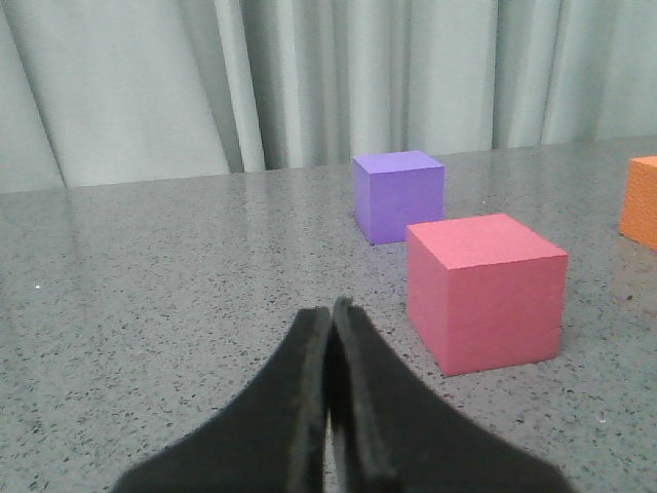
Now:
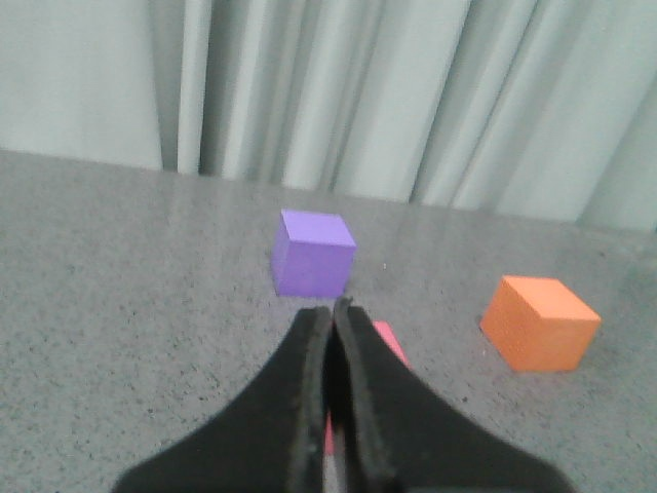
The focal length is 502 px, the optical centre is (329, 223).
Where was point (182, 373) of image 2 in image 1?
[284, 322]
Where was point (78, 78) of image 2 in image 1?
[133, 99]
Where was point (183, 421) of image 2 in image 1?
hidden
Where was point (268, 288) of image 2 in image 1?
[360, 240]
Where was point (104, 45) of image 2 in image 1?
[149, 59]
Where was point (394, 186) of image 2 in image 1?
[471, 137]
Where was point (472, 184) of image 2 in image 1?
[560, 113]
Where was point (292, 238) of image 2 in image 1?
[371, 173]
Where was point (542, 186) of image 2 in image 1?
[641, 98]
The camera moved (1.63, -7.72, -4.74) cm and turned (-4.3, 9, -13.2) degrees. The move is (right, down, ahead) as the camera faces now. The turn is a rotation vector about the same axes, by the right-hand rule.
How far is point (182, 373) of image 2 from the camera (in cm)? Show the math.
Match in image 1: (284, 322)
Lens distortion: small
Without the rotation = (284, 322) rotated by (4.3, -9, 13.2) degrees = (187, 264)
Shift in y = 264 - 373 = -109 px
Pixels from centre = 264 - 223 = 41 px
Depth = (focal length * move down - pixels from centre * move ahead) / shift = (502 * (-7.72) - 41 * (-4.74)) / (-109) = (-3875.44 - (-194.34)) / (-109) = -3681.1 / (-109) = 33.8 cm
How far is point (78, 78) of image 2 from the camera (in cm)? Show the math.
Match in image 1: (133, 99)
Lens distortion: small
Without the rotation = (133, 99) rotated by (4.3, -9, 13.2) degrees = (72, -8)
Shift in y = -8 - 78 = -86 px
Pixels from centre = -8 - 223 = -231 px
Depth = (focal length * move down - pixels from centre * move ahead) / shift = (502 * (-7.72) - (-231) * (-4.74)) / (-86) = (-3875.44 - 1094.94) / (-86) = -4970.38 / (-86) = 57.8 cm
